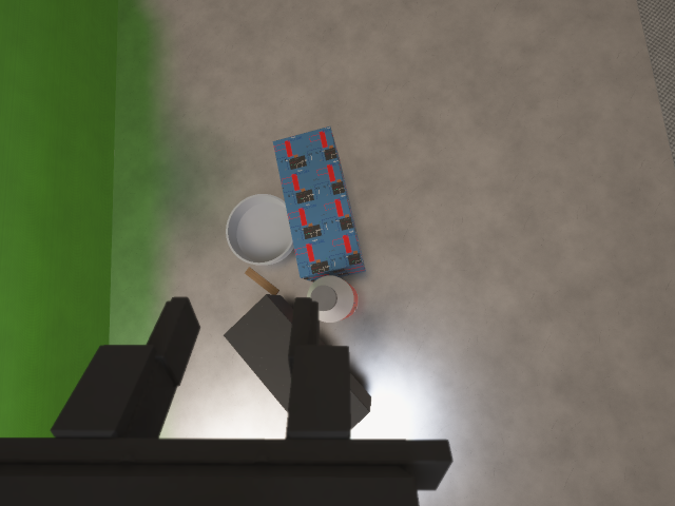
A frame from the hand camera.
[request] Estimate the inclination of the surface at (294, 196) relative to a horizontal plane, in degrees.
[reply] 0
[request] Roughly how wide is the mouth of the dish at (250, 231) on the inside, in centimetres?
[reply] 11
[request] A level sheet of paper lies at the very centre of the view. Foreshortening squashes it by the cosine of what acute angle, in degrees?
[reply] 11
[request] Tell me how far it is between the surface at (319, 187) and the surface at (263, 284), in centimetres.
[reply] 20
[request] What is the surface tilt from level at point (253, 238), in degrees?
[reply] 0
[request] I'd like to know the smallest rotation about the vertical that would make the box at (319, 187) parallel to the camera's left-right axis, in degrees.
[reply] 78
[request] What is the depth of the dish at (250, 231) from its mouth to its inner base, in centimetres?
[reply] 3
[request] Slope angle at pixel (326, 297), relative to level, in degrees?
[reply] 0
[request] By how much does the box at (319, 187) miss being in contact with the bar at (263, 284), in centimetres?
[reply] 6
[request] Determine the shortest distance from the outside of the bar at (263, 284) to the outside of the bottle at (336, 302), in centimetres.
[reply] 7
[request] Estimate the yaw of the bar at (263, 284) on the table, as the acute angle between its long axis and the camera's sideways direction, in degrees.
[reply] 37
